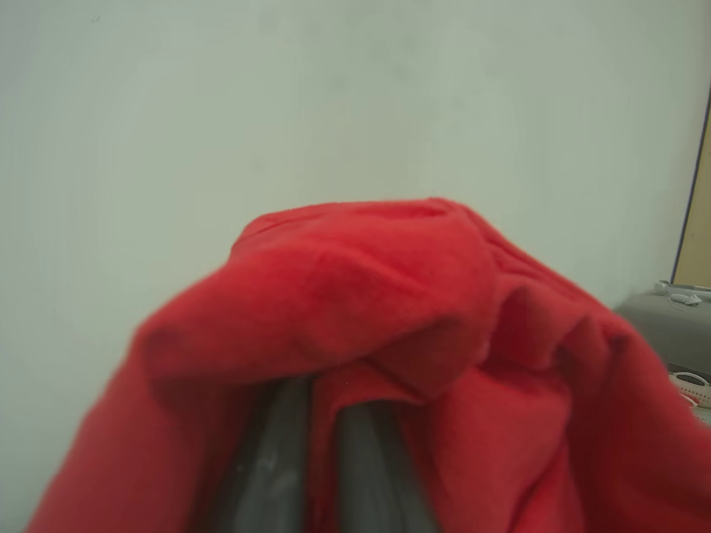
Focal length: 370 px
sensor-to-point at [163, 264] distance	0.423m
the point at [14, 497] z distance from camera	0.365m
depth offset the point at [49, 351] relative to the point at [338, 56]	-0.109m
